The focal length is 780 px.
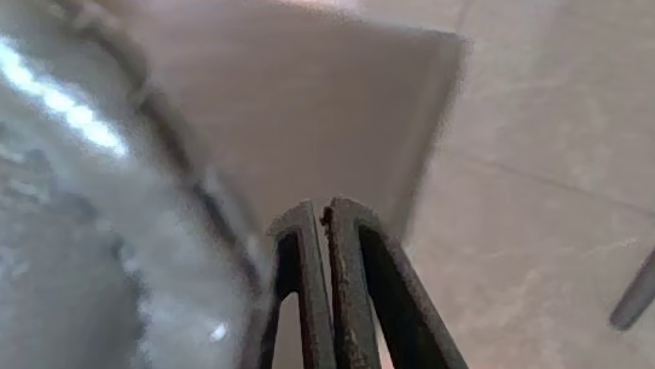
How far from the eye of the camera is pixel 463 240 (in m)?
1.207

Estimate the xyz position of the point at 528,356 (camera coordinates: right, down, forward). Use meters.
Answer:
(0.270, 0.234, 1.058)

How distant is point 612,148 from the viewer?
1450 mm

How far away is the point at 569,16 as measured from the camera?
1799 mm

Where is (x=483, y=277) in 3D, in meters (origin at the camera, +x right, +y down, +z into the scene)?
(0.228, 0.138, 1.155)

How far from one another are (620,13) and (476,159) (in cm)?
71.4

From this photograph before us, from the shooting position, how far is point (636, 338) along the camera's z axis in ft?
3.654

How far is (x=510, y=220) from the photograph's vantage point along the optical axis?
1.257 m

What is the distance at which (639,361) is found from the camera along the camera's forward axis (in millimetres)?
1084

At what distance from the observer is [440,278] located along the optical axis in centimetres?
114.1

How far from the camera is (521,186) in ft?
4.348

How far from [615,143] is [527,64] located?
0.260 metres

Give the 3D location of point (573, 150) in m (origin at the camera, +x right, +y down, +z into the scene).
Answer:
(0.434, -0.057, 1.425)

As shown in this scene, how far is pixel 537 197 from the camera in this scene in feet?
4.299
